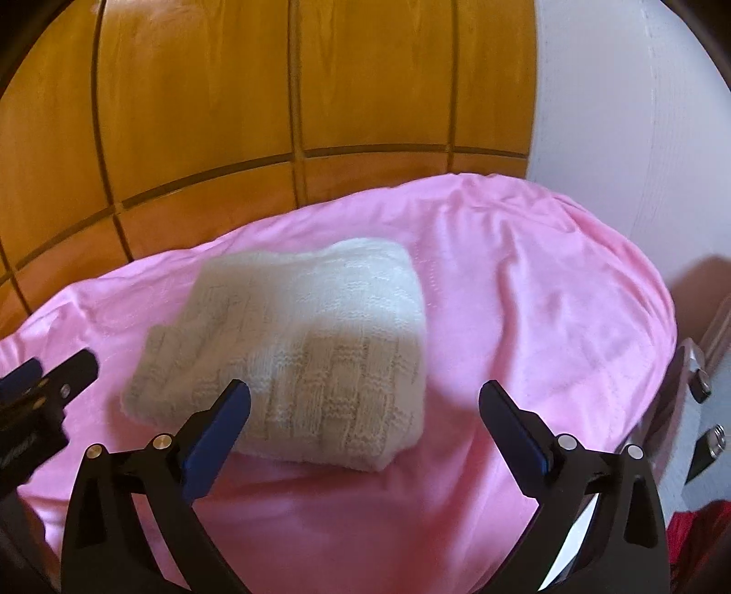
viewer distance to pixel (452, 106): 54.3 cm
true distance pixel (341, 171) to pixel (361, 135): 8.9 cm
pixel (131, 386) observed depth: 14.5 cm
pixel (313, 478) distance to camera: 17.2 cm
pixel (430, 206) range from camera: 54.2 cm
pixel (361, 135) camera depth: 51.6 cm
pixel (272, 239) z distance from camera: 45.4 cm
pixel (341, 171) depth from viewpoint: 54.8 cm
